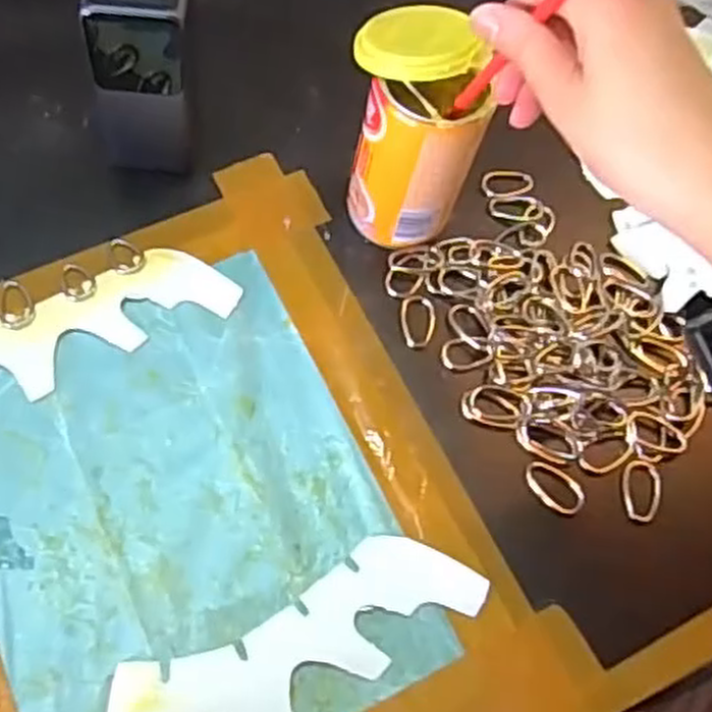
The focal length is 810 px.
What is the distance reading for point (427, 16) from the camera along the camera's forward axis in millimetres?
407

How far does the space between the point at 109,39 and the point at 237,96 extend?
9.5 cm

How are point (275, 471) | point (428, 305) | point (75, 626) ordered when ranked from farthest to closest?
point (428, 305) → point (275, 471) → point (75, 626)

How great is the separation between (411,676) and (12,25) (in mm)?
493

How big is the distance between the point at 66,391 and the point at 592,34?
31.1cm

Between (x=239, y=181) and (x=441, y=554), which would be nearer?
(x=441, y=554)

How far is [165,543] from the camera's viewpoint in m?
0.409

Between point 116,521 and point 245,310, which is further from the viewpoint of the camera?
point 245,310

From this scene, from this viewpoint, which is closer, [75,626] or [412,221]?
[75,626]

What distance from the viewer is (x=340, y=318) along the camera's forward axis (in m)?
0.476

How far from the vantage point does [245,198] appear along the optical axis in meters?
0.498

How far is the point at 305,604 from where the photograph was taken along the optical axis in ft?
1.328

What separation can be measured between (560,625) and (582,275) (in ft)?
0.667

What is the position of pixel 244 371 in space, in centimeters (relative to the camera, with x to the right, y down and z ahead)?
(-6.3, 0.8, 45.2)

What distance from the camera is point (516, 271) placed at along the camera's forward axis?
49.6 centimetres

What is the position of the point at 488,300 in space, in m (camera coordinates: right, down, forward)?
(0.078, -0.033, 0.487)

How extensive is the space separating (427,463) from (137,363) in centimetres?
17.0

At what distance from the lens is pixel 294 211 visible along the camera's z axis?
1.640 ft

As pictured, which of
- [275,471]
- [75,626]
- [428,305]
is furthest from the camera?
[428,305]

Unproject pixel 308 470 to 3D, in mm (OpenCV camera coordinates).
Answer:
(-26, 61, 435)

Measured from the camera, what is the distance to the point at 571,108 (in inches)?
12.57

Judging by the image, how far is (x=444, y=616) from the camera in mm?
414

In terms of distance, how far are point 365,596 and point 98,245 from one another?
0.252m
